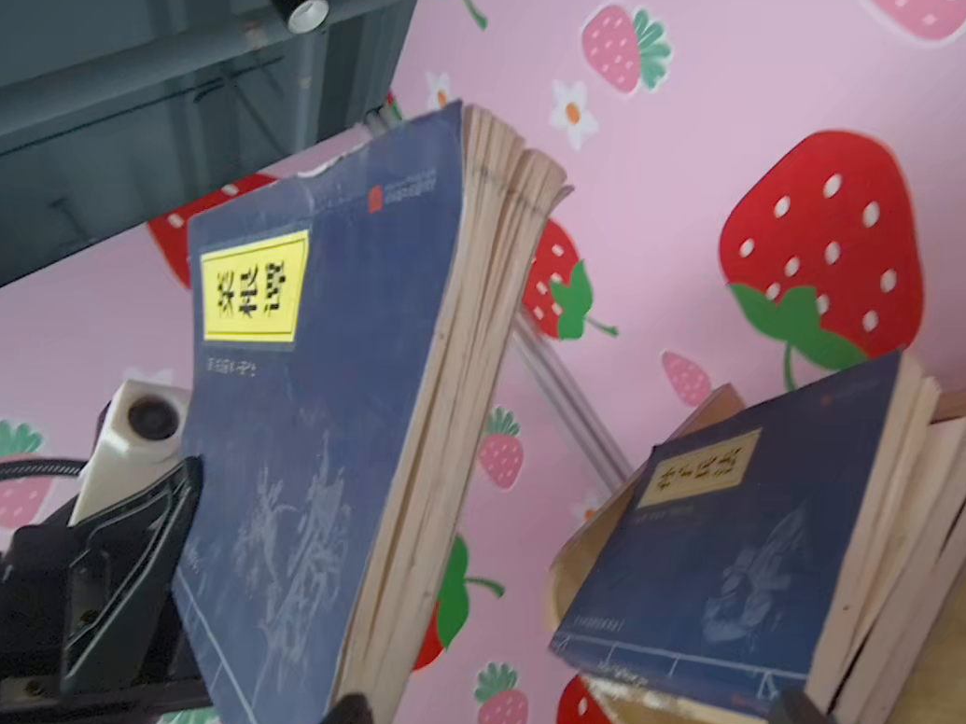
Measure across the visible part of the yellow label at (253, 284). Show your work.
Real size ≈ 3.1 cm
Edges: (253, 243), (253, 341)
Size in pixels = 341 - 243 = 98 px
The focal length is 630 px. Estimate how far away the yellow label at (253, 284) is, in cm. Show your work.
Distance = focal length · real size / size in pixels = 630 · 3.1 / 98 = 19.9 cm
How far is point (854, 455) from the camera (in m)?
0.223
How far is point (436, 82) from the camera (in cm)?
72.6
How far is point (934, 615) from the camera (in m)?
0.207
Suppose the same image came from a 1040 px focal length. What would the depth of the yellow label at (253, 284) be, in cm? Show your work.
Distance = focal length · real size / size in pixels = 1040 · 3.1 / 98 = 32.9 cm
